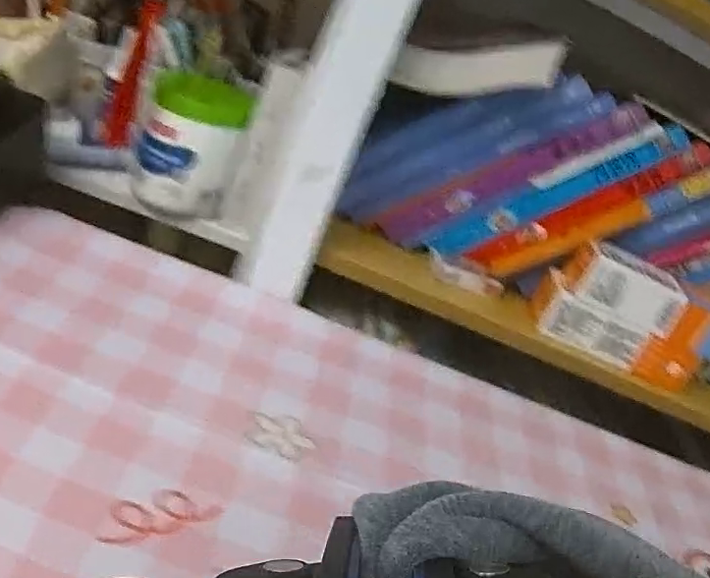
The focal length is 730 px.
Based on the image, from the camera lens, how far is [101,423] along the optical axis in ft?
1.16

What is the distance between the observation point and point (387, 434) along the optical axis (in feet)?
1.44

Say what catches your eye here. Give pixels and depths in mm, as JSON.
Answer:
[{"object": "bookshelf", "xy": [648, 384], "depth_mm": 569}, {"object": "green-lidded jar", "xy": [194, 148], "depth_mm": 557}]

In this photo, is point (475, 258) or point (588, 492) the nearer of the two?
point (588, 492)

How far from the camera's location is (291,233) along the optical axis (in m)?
0.52

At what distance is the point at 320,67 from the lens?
47.2 cm

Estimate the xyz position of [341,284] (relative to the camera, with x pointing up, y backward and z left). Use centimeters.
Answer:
(0.4, -62.0, 1.2)

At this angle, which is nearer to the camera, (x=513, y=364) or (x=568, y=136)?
(x=568, y=136)

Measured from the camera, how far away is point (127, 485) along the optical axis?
0.32 m

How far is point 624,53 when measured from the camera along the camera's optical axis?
68.2 centimetres

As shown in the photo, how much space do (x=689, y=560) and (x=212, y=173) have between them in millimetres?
458

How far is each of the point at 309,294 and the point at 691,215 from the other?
0.33 m

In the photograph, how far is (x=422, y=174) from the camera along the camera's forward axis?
58.2 cm

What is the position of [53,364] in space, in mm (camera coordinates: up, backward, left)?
(-39, -377, 166)

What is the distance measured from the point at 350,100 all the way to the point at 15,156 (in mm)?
246

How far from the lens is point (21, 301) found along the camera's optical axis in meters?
0.41

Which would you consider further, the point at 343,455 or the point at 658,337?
the point at 658,337

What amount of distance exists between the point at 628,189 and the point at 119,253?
1.314ft
